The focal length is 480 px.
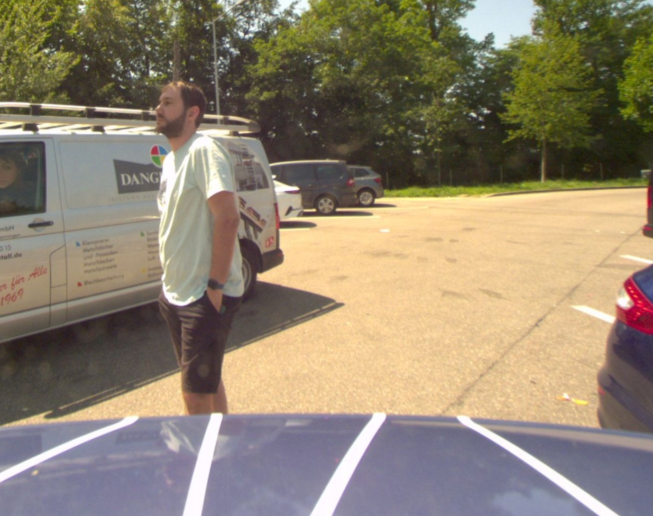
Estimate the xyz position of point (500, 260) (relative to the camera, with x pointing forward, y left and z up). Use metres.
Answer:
(9.03, -2.76, 0.03)

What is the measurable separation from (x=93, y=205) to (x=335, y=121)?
25.4 meters

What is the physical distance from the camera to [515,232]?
1233 centimetres

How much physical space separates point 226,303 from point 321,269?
6.01m

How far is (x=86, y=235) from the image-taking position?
12.0 ft

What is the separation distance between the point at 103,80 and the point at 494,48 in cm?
3198

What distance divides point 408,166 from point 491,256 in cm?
2570

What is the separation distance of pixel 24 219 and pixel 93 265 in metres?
0.68

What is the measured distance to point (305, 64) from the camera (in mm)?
29397

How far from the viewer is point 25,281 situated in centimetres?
331

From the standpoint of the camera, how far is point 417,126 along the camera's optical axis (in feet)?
97.4

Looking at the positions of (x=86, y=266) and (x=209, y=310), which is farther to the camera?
(x=86, y=266)

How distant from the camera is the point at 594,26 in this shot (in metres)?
40.8

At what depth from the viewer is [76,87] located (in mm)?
19921

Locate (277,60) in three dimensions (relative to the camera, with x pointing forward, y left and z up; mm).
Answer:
(25428, 2683, 10865)

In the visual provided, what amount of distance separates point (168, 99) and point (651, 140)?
129ft

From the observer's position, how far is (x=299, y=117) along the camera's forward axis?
25.8 meters

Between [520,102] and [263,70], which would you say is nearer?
[263,70]

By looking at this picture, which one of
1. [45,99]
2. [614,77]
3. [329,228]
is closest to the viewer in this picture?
[329,228]

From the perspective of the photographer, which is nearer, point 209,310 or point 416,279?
point 209,310

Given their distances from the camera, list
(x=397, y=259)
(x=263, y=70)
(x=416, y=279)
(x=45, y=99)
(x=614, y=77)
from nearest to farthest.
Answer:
(x=416, y=279)
(x=397, y=259)
(x=45, y=99)
(x=263, y=70)
(x=614, y=77)

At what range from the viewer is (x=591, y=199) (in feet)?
71.2

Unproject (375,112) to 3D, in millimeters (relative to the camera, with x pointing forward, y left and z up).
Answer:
(28592, -2697, 8517)
